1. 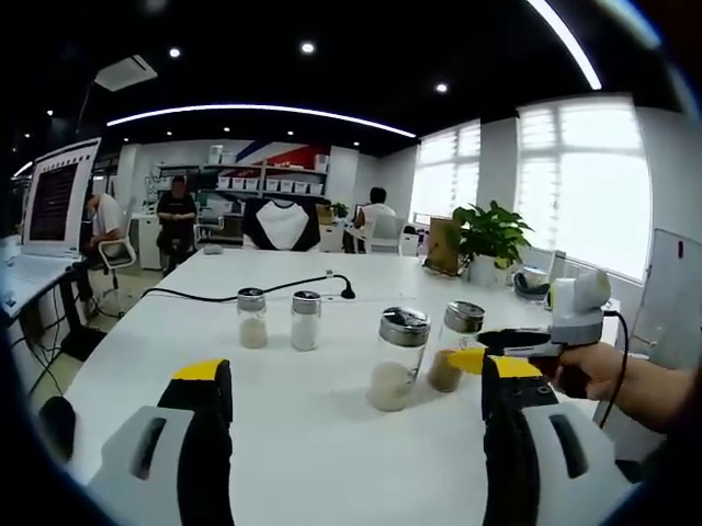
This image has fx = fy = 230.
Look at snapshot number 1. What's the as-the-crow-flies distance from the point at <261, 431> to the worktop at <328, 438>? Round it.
Approximately 3 inches
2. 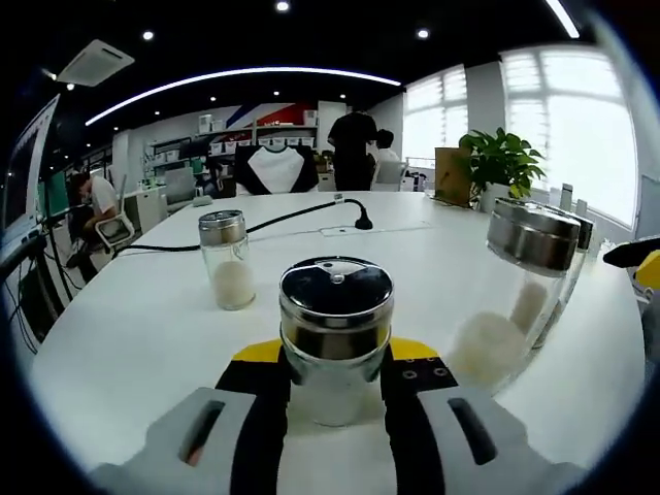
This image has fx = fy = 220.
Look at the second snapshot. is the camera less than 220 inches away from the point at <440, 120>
Yes
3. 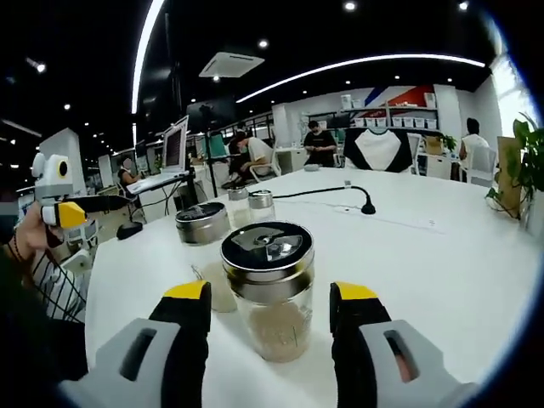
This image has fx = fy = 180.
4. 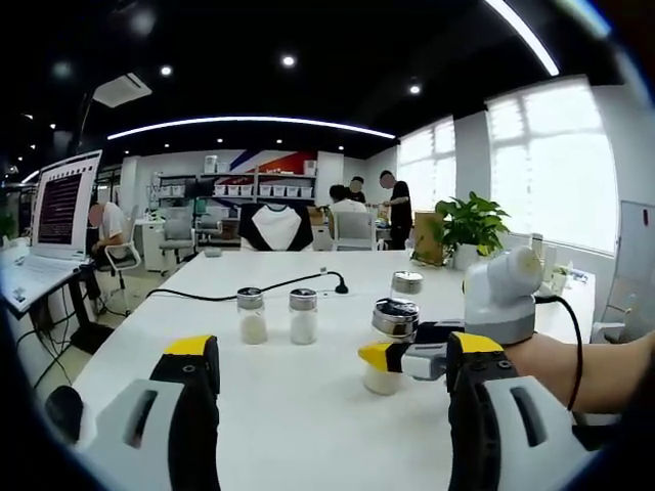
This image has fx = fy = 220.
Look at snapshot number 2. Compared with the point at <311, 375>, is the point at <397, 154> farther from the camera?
Yes
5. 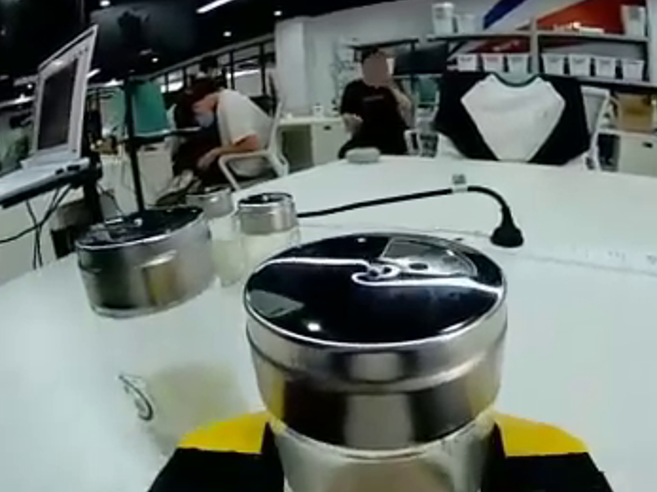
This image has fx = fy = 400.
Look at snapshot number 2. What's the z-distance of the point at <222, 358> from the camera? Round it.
Approximately 5 inches
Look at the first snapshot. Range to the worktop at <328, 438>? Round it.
Approximately 7 inches
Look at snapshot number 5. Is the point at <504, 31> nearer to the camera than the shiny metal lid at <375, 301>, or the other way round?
The shiny metal lid at <375, 301>
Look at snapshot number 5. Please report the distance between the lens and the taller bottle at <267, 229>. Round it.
Approximately 11 inches
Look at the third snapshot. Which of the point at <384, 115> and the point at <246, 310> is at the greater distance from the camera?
The point at <384, 115>
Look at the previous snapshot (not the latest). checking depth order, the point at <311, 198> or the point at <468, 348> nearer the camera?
The point at <468, 348>
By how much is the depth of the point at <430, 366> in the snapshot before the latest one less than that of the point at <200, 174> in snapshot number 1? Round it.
107 inches
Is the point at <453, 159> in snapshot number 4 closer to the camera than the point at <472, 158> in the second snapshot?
No
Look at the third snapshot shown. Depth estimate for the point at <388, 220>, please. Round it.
Approximately 13 inches
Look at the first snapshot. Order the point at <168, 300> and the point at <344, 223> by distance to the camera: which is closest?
The point at <168, 300>
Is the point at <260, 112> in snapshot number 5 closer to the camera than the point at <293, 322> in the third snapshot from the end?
No
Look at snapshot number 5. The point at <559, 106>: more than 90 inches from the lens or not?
No
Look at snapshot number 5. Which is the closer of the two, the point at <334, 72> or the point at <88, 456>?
The point at <88, 456>
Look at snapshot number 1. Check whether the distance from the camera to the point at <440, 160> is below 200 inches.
Yes
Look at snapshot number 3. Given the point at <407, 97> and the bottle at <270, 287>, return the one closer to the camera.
The bottle at <270, 287>
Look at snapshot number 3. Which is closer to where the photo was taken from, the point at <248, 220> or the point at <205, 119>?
The point at <248, 220>
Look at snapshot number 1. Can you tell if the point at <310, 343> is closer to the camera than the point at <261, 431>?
No
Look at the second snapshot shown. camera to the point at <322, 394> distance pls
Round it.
Approximately 3 inches
